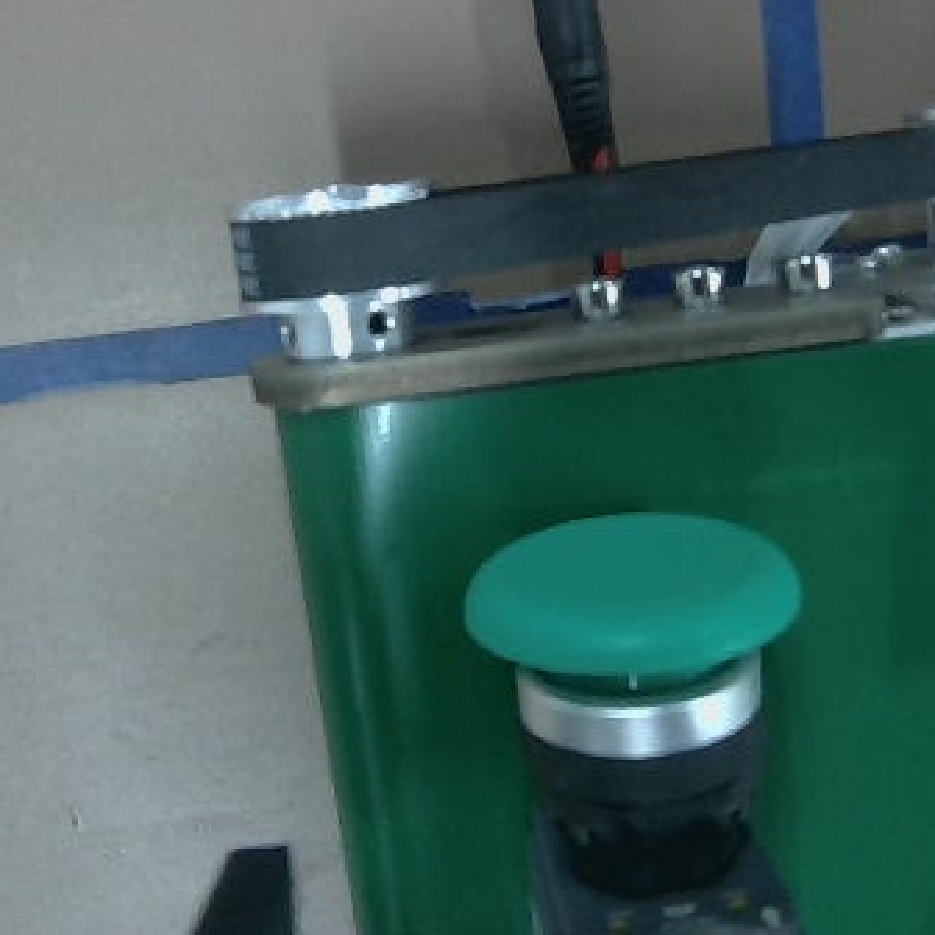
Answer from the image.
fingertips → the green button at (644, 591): 3.7cm
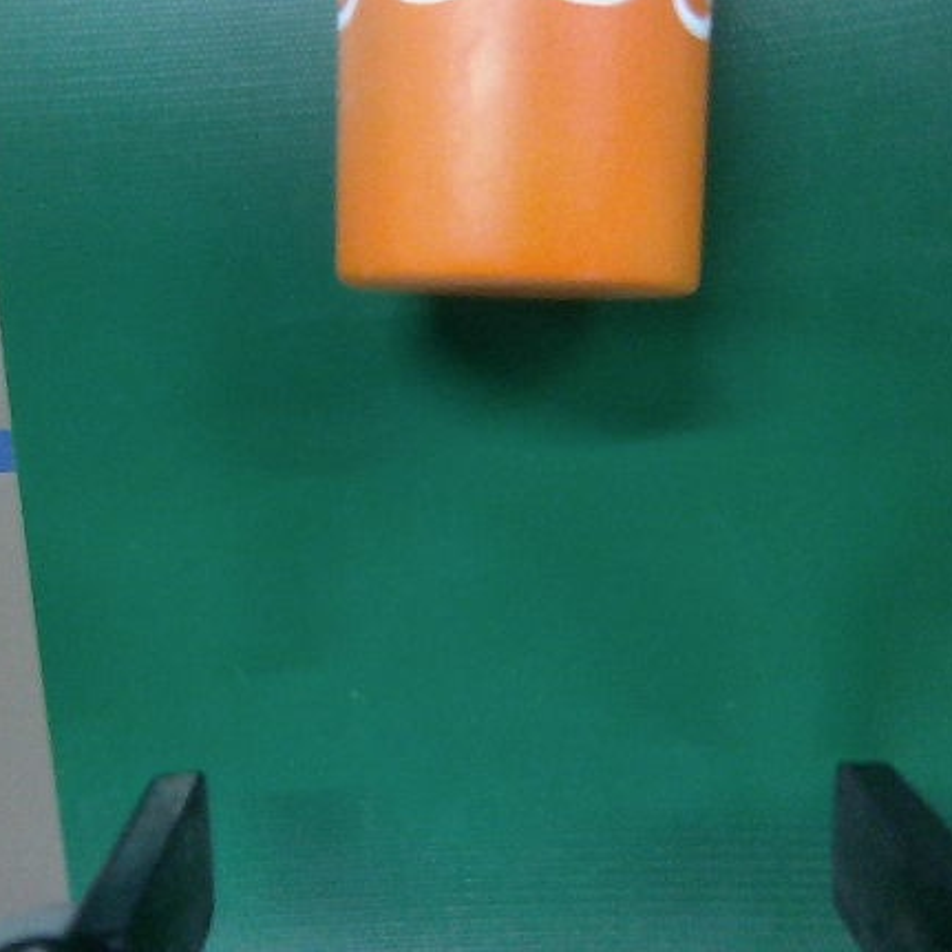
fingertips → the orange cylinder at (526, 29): 11.1cm
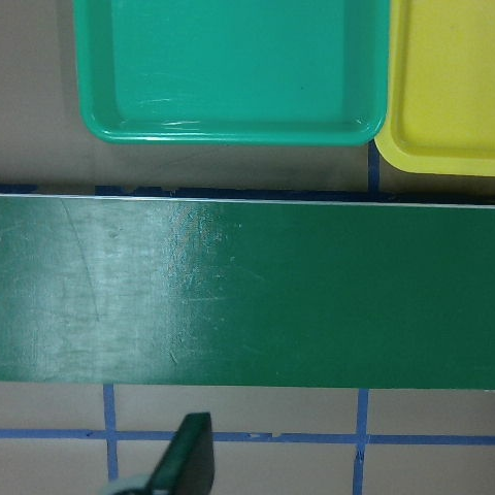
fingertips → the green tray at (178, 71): 34.4cm
